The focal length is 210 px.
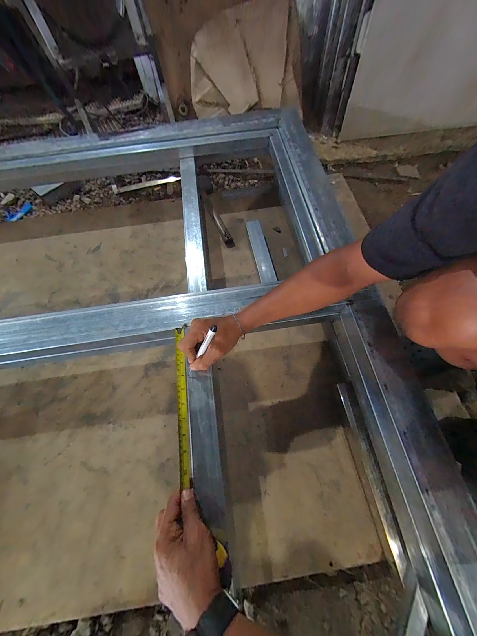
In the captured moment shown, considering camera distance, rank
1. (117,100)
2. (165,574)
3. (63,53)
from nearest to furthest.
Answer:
1. (165,574)
2. (63,53)
3. (117,100)

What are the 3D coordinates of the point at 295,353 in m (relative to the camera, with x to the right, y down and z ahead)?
(0.162, 0.103, 0.600)

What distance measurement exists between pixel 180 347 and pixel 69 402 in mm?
459

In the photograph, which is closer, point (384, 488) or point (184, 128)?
point (384, 488)

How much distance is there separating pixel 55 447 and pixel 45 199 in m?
1.01

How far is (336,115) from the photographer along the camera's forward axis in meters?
0.94

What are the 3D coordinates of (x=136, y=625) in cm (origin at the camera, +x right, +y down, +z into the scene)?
(-20.3, 61.2, 41.7)

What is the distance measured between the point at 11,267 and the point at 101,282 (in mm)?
364

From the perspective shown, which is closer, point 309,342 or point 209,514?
point 209,514

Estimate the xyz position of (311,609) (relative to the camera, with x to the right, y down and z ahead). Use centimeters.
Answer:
(15.1, 60.1, 43.2)

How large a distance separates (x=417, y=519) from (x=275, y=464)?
0.26 meters

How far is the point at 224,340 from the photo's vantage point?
0.37 metres

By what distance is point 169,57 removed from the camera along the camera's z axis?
86.4 cm

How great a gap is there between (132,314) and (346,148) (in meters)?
1.12

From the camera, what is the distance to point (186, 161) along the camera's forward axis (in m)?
0.73

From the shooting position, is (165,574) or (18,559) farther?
(18,559)

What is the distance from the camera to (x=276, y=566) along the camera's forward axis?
0.42m

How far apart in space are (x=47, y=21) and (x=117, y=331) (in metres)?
0.96

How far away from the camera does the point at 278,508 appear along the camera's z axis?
464mm

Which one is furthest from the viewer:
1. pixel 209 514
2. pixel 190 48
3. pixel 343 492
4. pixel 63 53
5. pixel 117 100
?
pixel 117 100

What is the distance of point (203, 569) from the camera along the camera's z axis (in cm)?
24.8

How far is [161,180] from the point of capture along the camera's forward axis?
937 millimetres

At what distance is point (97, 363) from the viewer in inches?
23.66
